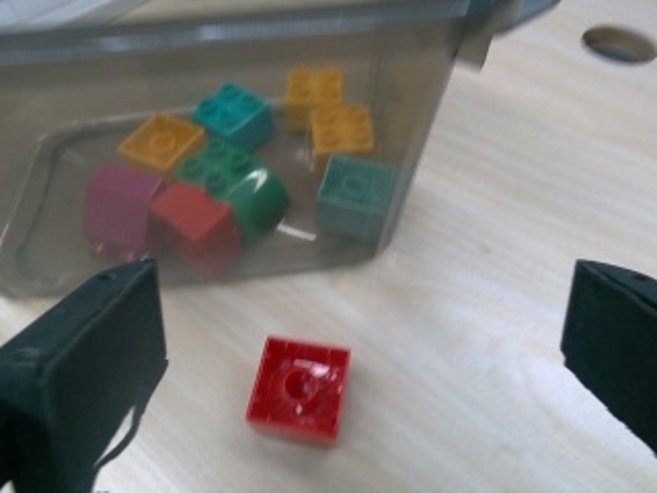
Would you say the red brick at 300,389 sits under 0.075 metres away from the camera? No.
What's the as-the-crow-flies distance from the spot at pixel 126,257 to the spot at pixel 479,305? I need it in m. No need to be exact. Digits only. 0.15
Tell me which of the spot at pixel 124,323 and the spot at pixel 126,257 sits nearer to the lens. spot at pixel 124,323
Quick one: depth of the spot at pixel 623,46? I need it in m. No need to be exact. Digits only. 0.33
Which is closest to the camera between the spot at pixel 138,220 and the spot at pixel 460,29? spot at pixel 460,29
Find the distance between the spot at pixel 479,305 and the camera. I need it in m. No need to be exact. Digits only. 0.20
